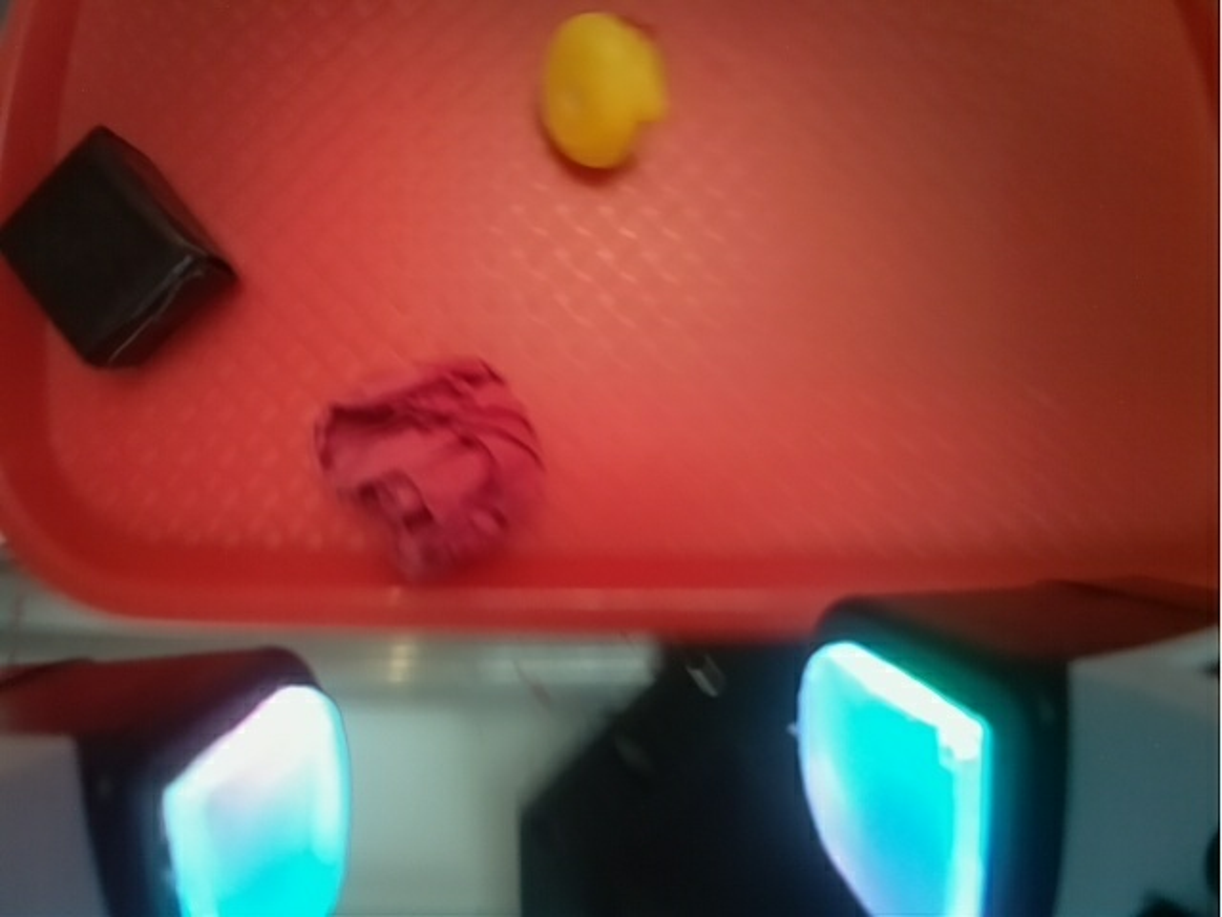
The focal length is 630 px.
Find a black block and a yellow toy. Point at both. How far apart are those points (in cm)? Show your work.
Black block: at (113, 243), depth ≈ 15.0 cm
Yellow toy: at (600, 86), depth ≈ 14.8 cm
Gap across the image ≈ 12.8 cm
Depth gap = 15.0 - 14.8 = 0.2 cm
Straight-line distance = √(gap across the image² + depth gap²) = √(12.8² + 0.2²) = 12.8 cm
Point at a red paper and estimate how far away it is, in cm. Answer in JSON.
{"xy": [430, 463], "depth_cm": 13.3}
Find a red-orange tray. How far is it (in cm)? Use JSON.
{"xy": [915, 381], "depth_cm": 17.6}
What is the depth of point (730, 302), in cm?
17.4
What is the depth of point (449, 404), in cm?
14.1
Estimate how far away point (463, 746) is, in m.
0.181
